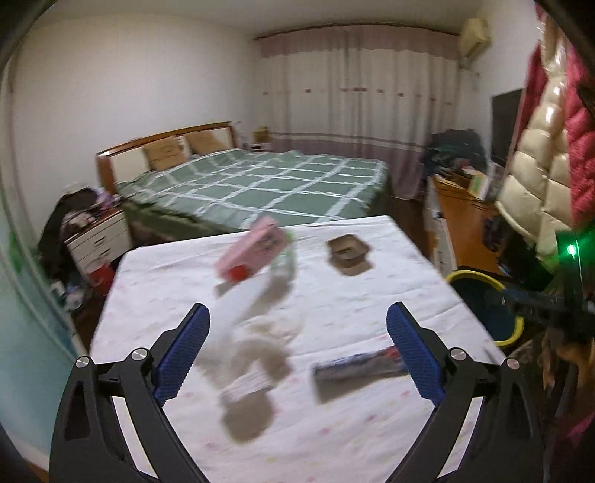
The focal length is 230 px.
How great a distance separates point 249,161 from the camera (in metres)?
2.287

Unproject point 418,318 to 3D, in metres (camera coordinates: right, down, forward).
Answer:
(0.187, 0.112, 0.299)

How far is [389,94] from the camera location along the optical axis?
234.2 centimetres

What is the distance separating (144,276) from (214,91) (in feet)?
10.069

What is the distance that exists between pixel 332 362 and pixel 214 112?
3.242 metres

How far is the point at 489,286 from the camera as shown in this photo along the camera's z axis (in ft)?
1.391

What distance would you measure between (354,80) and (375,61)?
1.423 feet

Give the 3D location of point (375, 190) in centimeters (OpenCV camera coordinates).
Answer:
(51.5, -34.6, 136.8)

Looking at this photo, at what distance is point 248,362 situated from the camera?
8.05 inches

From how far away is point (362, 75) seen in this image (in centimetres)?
236.0

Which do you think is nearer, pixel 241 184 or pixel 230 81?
pixel 241 184

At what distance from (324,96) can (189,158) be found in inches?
79.94

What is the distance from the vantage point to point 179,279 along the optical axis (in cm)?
38.7

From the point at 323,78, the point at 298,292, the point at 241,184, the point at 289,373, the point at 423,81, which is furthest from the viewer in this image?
the point at 323,78

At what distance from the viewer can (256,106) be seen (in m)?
3.200

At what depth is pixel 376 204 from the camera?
1413mm

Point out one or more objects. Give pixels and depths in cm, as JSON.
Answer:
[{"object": "wooden dresser", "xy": [461, 219], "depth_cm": 101.8}, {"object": "nightstand", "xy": [99, 238], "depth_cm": 133.9}, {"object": "brown tray", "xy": [348, 251], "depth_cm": 42.7}, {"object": "blue-red wrapper", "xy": [357, 368], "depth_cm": 22.1}, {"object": "green checked bed", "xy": [260, 186], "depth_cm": 148.2}, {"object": "pink carton", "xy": [253, 253], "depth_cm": 35.3}]
